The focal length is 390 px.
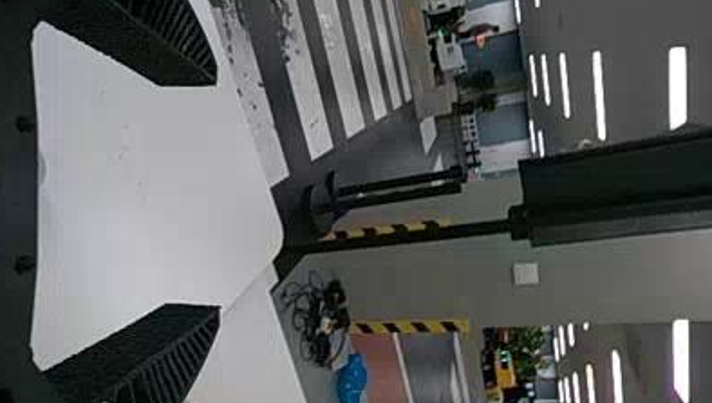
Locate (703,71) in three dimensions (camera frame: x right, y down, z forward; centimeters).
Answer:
(263.2, -98.6, 286.0)

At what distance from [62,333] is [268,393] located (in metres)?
0.352

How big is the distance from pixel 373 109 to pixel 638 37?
9.361 feet

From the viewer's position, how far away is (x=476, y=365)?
8.653m

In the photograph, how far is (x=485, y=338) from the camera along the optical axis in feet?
32.982

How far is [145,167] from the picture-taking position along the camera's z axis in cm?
39.8

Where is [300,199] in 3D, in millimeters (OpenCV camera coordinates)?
(-319, -12, 2295)

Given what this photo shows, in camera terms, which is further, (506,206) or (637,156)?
(506,206)

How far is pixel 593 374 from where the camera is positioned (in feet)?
25.353

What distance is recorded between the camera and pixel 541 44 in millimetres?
9371

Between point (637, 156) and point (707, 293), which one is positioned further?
point (707, 293)

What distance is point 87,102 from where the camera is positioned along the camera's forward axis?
13.71 inches

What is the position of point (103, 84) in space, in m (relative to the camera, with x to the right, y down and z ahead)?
(-0.234, -0.109, 0.365)

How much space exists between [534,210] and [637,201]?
1.056ft

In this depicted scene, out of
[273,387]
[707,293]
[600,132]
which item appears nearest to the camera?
[273,387]

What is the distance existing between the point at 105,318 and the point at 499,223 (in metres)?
1.236

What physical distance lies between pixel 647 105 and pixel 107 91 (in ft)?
16.150

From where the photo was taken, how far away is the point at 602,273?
2.058 metres

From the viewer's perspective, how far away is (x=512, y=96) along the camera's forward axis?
13.156 m

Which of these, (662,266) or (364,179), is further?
(364,179)

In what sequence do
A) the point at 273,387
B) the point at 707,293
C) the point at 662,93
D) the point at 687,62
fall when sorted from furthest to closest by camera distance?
the point at 662,93, the point at 687,62, the point at 707,293, the point at 273,387

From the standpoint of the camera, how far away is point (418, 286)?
239.7 centimetres

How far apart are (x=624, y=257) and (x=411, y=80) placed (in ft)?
15.783
